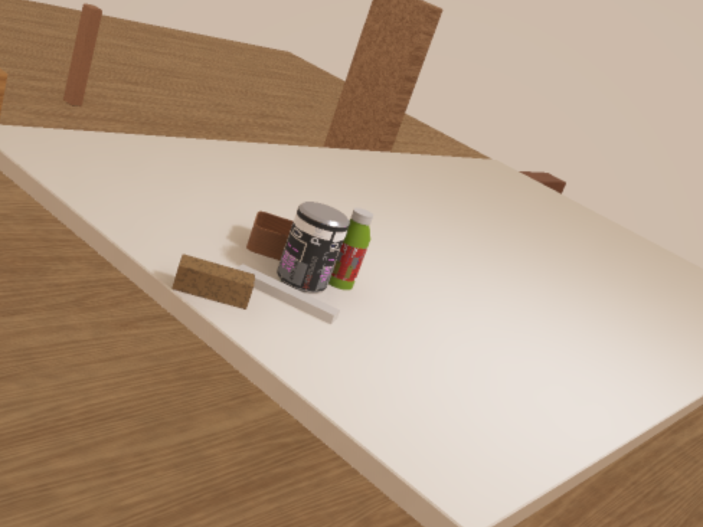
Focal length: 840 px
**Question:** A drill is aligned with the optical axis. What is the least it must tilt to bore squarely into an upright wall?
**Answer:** 20°

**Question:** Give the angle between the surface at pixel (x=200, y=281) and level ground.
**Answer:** 90°

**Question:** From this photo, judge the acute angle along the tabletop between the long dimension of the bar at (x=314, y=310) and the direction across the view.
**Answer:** 20°

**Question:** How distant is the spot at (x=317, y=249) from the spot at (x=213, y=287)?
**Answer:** 165 mm

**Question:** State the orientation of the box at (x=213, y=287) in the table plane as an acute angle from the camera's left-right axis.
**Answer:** 3°

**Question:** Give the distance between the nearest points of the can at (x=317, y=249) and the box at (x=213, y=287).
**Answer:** 86 mm

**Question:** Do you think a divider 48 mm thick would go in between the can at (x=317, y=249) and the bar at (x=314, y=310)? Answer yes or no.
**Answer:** No

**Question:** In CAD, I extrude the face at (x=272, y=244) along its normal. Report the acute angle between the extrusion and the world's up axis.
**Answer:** 90°

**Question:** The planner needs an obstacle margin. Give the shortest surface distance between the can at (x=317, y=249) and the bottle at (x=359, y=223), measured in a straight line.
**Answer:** 7 mm

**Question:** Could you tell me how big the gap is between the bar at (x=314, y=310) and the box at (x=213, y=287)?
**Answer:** 34 mm

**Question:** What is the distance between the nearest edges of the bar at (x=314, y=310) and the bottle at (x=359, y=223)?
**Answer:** 96 mm

